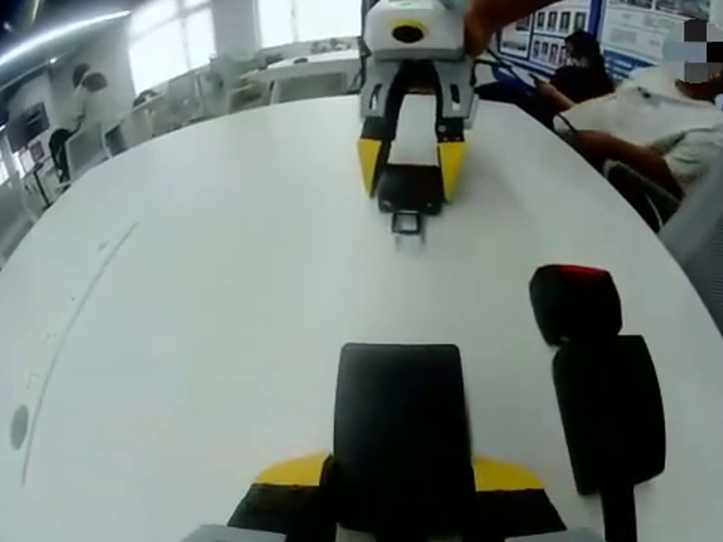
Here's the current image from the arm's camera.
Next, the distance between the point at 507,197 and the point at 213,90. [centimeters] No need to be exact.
about 407 cm

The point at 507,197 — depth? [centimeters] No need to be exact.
about 27 cm

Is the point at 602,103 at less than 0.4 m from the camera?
no

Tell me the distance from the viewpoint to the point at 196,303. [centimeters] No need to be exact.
about 20 cm

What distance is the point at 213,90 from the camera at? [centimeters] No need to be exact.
about 309 cm

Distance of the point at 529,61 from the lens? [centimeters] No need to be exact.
about 222 cm

